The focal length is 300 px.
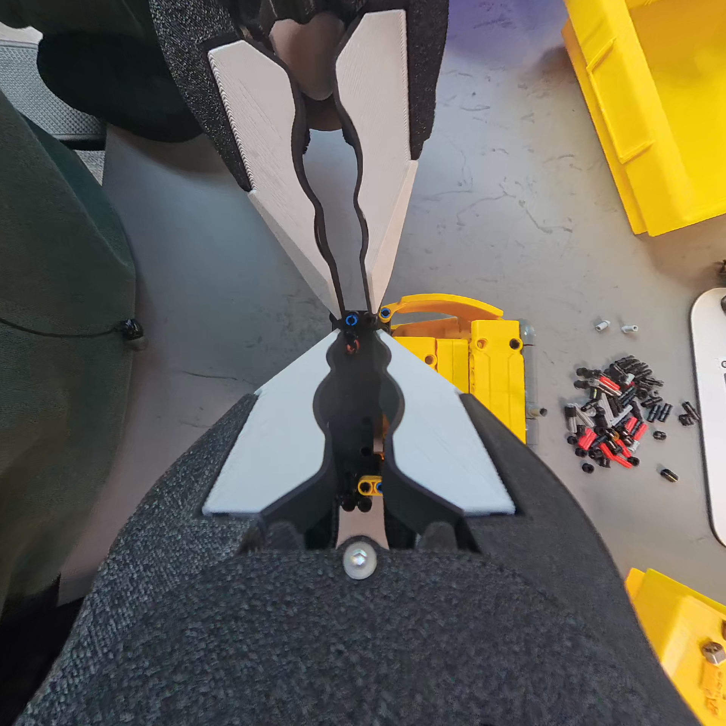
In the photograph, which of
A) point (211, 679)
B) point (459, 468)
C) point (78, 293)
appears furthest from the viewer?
point (78, 293)

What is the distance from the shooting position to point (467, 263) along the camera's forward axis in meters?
0.25

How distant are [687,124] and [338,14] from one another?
0.35 m

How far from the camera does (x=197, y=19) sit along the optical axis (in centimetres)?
9.6

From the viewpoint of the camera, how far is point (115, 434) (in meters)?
0.21

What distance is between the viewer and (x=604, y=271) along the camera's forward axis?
262mm

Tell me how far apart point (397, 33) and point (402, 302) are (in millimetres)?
96

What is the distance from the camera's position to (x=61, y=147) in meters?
0.21

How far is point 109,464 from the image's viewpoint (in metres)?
0.20

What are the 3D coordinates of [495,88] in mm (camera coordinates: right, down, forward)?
(114, -236, 261)

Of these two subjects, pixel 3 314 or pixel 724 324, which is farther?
pixel 724 324

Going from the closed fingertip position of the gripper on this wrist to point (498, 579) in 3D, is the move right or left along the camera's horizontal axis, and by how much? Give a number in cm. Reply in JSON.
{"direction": "right", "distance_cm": 2.2}

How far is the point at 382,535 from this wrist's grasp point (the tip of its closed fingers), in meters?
0.17

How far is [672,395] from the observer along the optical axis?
0.26 m

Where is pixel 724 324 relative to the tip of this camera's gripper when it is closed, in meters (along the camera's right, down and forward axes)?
(0.315, -0.019, 0.113)

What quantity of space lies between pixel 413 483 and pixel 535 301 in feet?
0.80

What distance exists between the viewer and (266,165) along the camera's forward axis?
0.11 m

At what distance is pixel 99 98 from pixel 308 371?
0.903ft

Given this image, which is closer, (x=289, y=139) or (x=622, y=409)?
(x=289, y=139)

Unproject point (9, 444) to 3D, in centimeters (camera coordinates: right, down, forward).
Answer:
(-16.9, 3.9, 14.5)

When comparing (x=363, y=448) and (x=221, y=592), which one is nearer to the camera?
(x=221, y=592)

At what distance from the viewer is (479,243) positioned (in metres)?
0.25

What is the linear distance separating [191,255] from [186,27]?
0.15m

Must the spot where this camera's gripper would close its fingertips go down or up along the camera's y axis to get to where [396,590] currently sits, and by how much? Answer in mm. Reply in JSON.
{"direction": "down", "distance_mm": 50}

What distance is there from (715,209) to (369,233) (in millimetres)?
249

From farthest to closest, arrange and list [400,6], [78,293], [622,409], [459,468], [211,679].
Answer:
[622,409]
[78,293]
[400,6]
[459,468]
[211,679]

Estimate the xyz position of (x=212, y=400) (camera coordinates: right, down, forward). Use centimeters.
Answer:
(-11.1, 2.7, 22.5)
